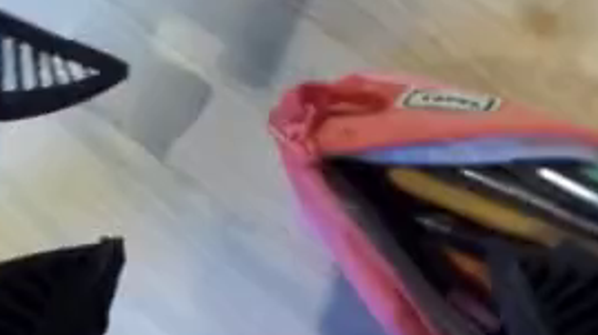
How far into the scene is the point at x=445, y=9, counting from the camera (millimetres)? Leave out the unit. 353
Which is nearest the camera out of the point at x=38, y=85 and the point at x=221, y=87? point at x=38, y=85
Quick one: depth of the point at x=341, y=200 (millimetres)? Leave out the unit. 277
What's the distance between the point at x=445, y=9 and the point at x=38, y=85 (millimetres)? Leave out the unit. 172
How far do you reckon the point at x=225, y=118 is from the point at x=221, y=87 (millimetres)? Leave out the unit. 15
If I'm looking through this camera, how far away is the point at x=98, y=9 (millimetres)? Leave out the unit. 416
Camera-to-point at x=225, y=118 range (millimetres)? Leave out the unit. 389
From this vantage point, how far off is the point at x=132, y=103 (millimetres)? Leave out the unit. 408
